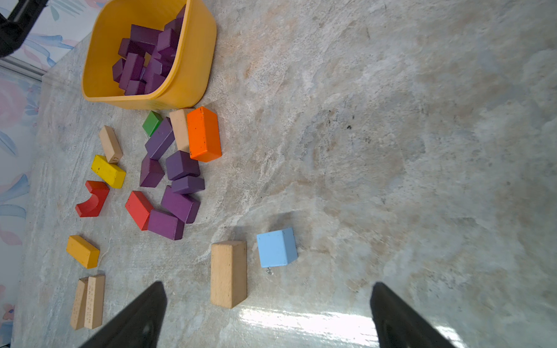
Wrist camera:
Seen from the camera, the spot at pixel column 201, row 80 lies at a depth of 30.7 cm.
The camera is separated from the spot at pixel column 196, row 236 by 30.9 cm.
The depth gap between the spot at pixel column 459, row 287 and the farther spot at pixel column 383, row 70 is 4.6 cm.
